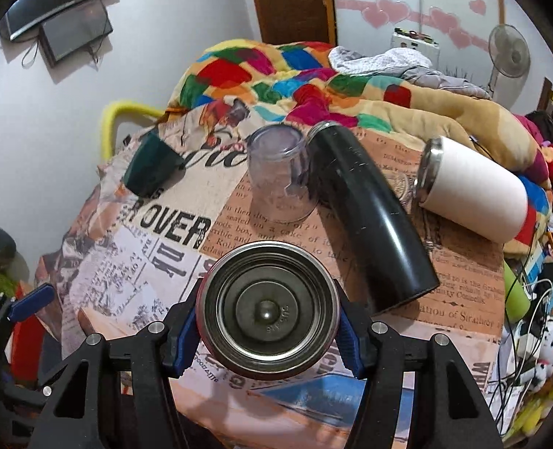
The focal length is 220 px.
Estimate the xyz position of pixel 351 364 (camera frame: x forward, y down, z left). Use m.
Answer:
(0.070, 0.053, -0.029)

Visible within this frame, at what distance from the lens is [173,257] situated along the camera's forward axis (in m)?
0.239

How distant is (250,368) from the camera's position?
0.245 feet

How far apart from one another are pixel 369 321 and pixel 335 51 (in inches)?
39.60

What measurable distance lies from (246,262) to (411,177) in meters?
0.251

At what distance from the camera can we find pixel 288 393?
0.150 m

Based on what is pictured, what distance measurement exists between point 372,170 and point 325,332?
0.153m

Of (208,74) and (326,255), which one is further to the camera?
(208,74)

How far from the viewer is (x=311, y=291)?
9.4 centimetres

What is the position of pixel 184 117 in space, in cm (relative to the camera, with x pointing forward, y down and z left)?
(60.3, -33.5, 28.3)

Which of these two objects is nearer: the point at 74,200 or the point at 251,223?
the point at 251,223

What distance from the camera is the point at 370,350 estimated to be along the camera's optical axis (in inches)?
2.64

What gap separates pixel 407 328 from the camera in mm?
161

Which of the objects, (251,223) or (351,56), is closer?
(251,223)

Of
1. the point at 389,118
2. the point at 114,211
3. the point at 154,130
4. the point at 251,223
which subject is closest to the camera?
the point at 251,223

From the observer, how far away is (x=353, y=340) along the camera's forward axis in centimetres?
7.3

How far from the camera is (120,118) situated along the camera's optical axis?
989 millimetres

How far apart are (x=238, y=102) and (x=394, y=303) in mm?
489

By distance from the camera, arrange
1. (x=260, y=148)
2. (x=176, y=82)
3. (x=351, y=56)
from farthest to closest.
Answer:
(x=176, y=82), (x=351, y=56), (x=260, y=148)

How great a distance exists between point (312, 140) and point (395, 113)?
0.395 metres

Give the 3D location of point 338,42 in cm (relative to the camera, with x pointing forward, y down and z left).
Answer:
(139.1, -154.8, -55.0)

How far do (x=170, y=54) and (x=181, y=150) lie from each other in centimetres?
127.2

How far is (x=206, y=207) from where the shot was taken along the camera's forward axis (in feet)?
0.889
